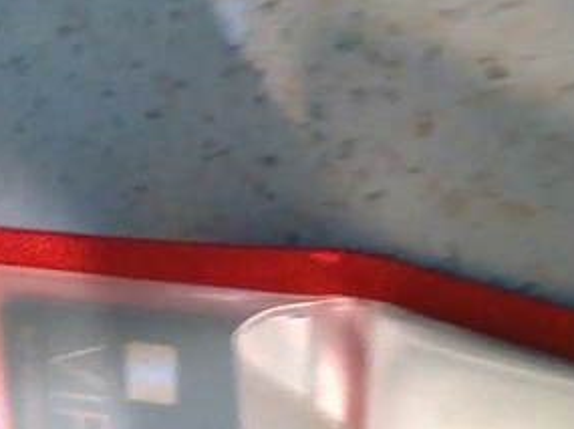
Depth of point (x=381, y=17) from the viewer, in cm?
11.2 cm
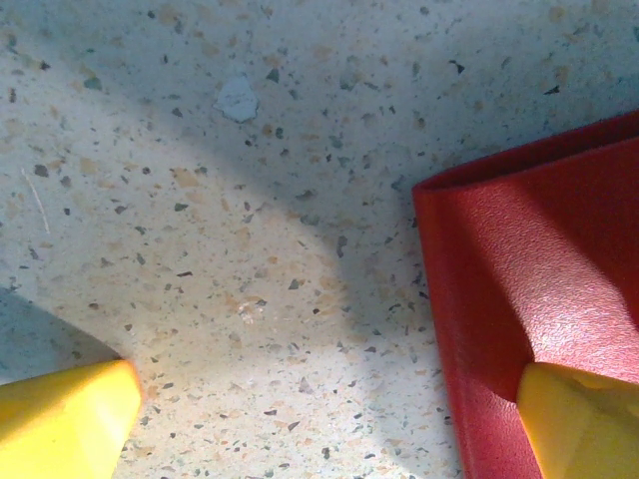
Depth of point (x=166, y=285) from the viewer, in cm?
8.5 cm
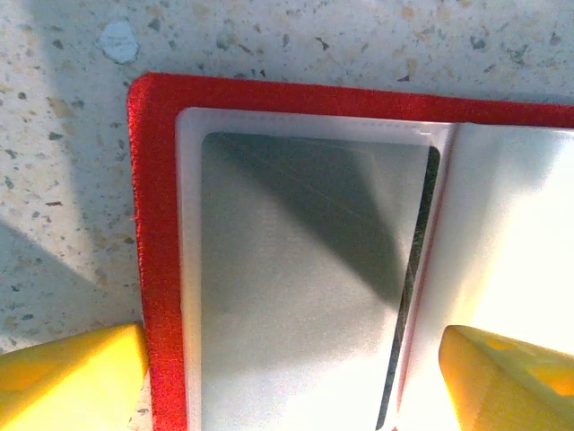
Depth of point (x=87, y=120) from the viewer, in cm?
7.4 cm
